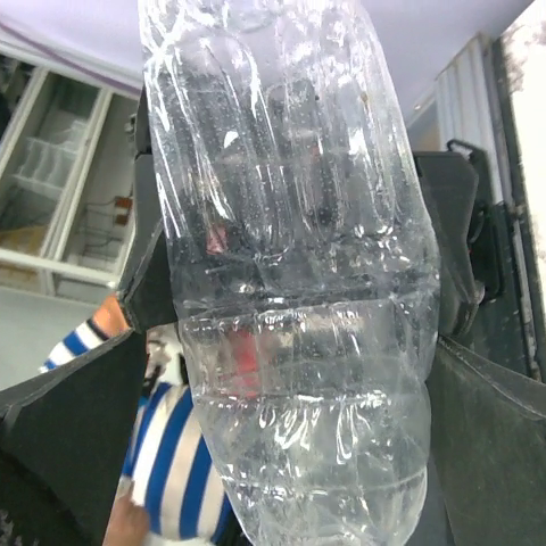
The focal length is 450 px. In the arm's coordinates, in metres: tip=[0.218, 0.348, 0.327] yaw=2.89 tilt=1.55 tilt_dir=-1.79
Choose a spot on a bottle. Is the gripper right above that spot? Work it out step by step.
Bottle: at (304, 255)
Where the gripper would land: right of the picture
Error right in the picture ≈ 0.042 m (as if seen from straight overhead; perspective puts the point's pixel left of the landing spot)
Error up in the picture ≈ -0.002 m
Picture right, in the arm's axes = (cos(yaw), sin(yaw)) = (cos(2.89), sin(2.89)) = (-0.969, 0.249)
Picture up, in the arm's axes = (-sin(yaw), cos(yaw)) = (-0.249, -0.969)
Move = error right × picture right + error up × picture up = 0.042 × (-0.969, 0.249) + (-0.002) × (-0.249, -0.969) = (-0.040, 0.012) m
Goal = tip + move = (0.218, 0.348) + (-0.040, 0.012) = (0.178, 0.360) m
Length of the move = √((-0.040)² + 0.012²) = 0.042 m
Lined up (within 0.02 m)? 0.042 ≥ 0.02, so no
